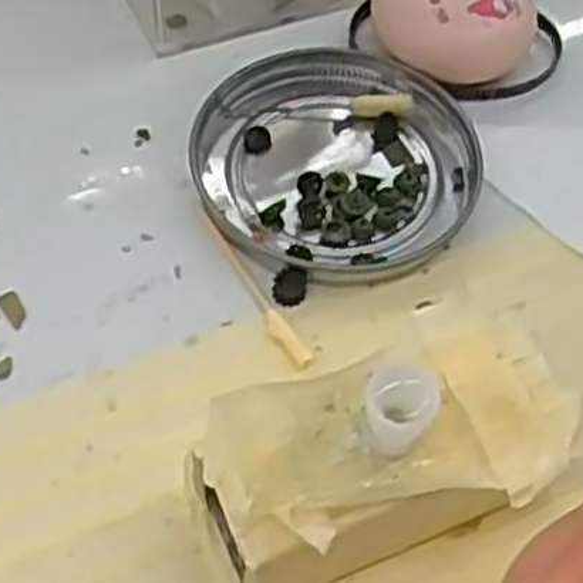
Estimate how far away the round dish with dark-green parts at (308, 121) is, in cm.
30.0
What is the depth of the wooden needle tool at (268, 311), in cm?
27.7
